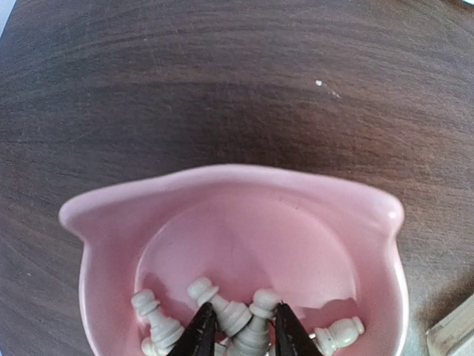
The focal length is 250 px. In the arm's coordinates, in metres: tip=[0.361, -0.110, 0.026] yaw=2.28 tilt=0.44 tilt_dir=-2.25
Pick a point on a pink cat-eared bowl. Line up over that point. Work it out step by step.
Pink cat-eared bowl: pixel (306, 236)
Where the gripper would land: (246, 314)
Gap right in the image ≈ 0.025 m
Gap up in the image ≈ 0.032 m
Image right, in the arm's axes = (cos(yaw), sin(yaw)) = (cos(2.28), sin(2.28)) = (-0.651, 0.759)
Image up, in the arm's axes = (-sin(yaw), cos(yaw)) = (-0.759, -0.651)
Move = gap right × image right + gap up × image up = 0.025 × (-0.651, 0.759) + 0.032 × (-0.759, -0.651) = (-0.041, -0.002) m
Target = tip + move = (0.361, -0.110) + (-0.041, -0.002) = (0.320, -0.112) m
Distance to move = √((-0.041)² + (-0.002)²) = 0.041 m
Lined up before moving (within 0.02 m)? 0.041 ≥ 0.02, so no
